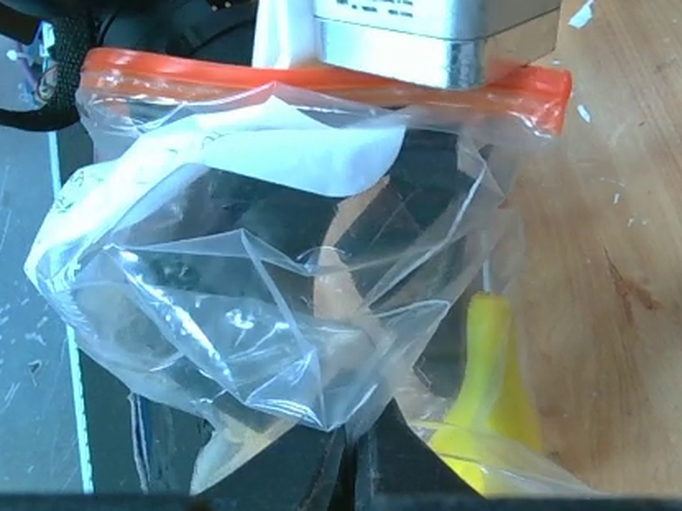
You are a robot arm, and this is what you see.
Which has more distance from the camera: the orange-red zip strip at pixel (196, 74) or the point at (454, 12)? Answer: orange-red zip strip at pixel (196, 74)
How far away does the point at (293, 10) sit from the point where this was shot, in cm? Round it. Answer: 14
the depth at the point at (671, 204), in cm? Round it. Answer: 22
